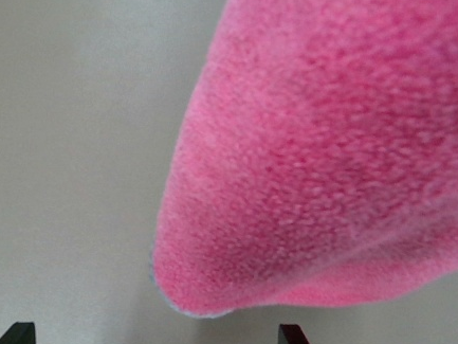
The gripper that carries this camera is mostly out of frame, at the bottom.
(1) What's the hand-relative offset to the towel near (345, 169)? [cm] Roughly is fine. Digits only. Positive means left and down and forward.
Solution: (-5, -7, -5)
